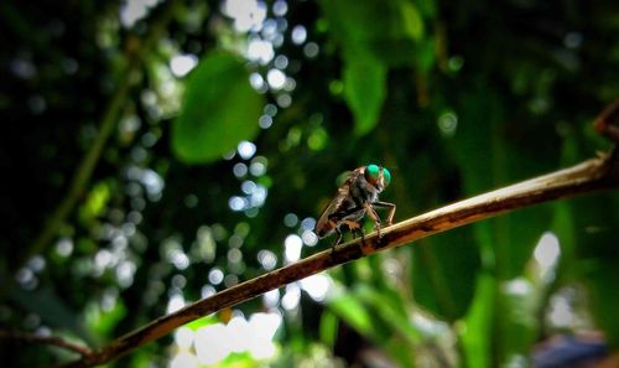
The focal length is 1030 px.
How wide is the large green leaf @ 216,109, for grasping purposes? No need to be exact.
=> about 0.04m
